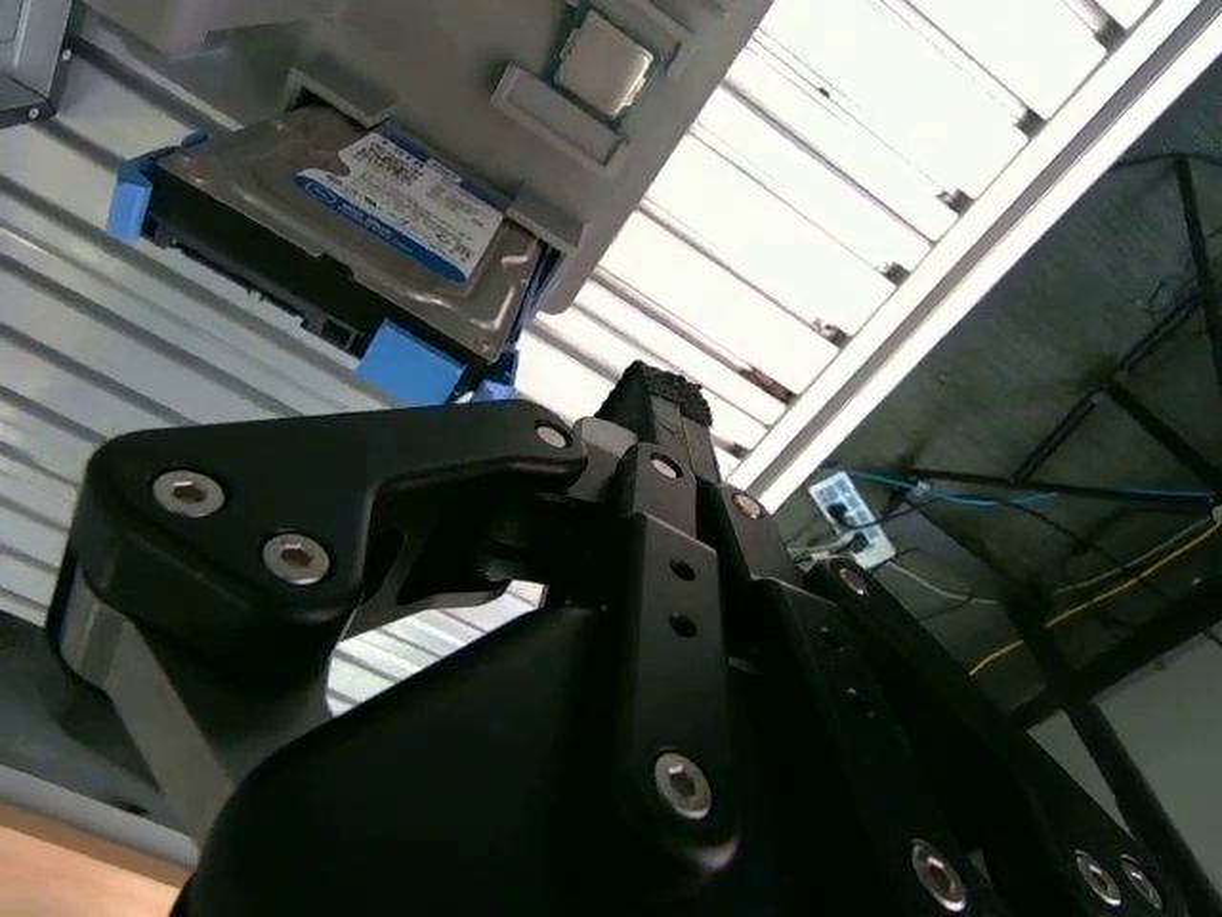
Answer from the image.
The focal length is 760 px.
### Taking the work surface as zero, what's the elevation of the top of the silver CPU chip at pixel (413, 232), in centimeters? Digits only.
15.1

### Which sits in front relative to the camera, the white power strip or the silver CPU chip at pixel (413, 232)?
silver CPU chip

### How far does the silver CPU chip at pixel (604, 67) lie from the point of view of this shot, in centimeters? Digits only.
30.0

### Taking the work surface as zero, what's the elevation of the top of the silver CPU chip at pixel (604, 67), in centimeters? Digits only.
2.1

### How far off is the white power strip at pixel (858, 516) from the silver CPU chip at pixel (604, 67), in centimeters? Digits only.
124.7

